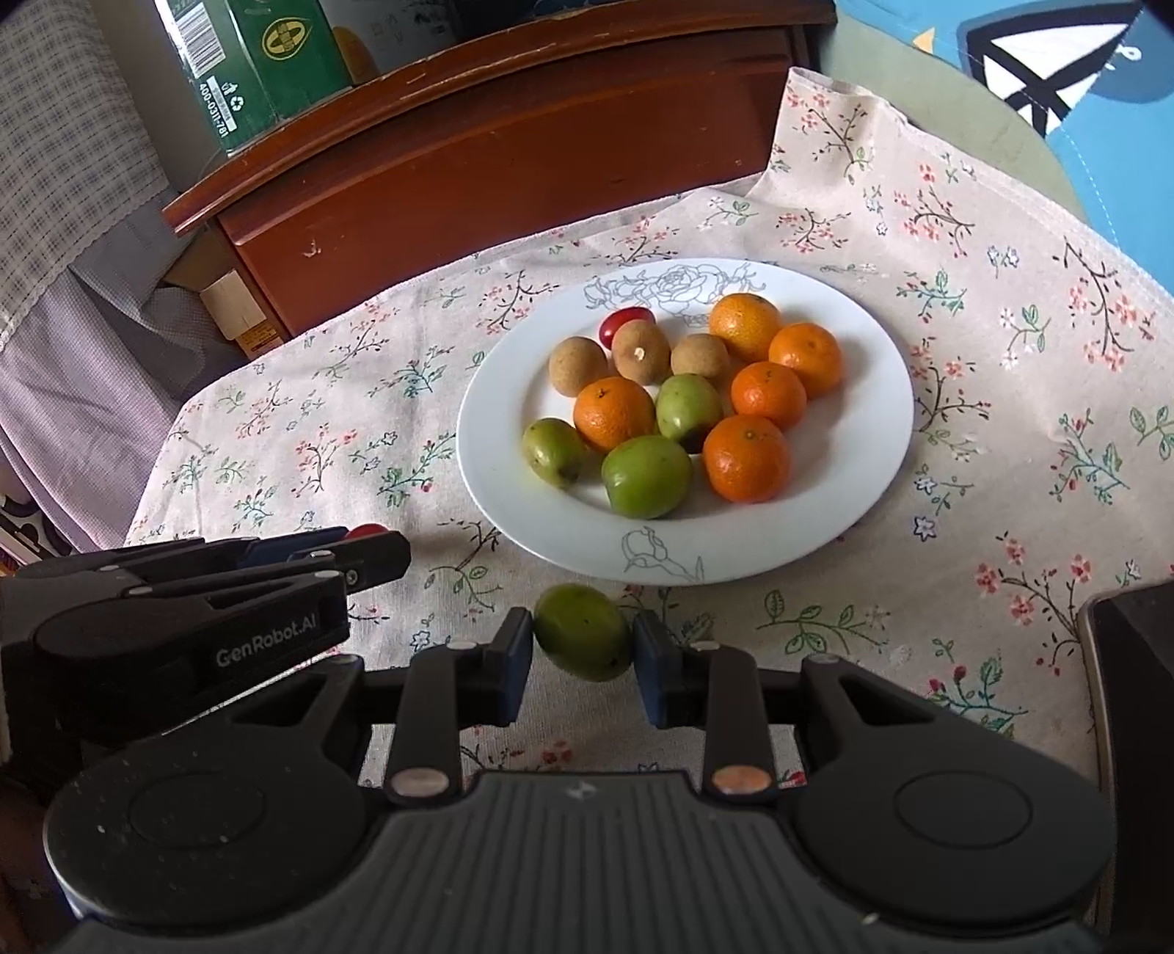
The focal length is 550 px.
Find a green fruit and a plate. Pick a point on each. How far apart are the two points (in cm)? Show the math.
Green fruit: at (583, 641), depth: about 13.4 cm
Plate: at (872, 470), depth: about 17.9 cm
Gap in the image plane: about 11.5 cm
Depth gap = 17.9 - 13.4 = 4.5 cm
Distance = sqrt(gap in the image plane^2 + depth gap^2) = sqrt(11.5^2 + 4.5^2) = 12.3 cm
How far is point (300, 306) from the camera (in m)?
0.375
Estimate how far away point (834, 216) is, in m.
0.299
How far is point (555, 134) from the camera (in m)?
0.304
